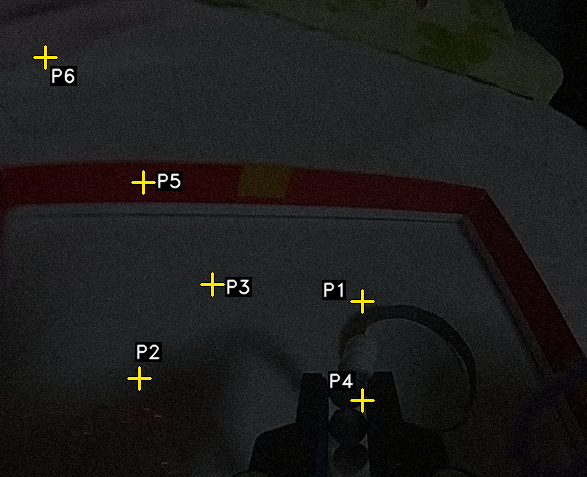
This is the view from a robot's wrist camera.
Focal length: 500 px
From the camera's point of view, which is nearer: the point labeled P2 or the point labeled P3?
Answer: The point labeled P2
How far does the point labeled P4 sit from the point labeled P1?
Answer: 10.7 cm
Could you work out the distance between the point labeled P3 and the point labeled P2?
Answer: 5.4 cm
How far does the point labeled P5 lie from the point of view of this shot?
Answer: 21.9 cm
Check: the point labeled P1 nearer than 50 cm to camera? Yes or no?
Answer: Yes
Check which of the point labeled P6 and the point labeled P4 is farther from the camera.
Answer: The point labeled P6
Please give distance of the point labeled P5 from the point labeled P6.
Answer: 19.2 cm
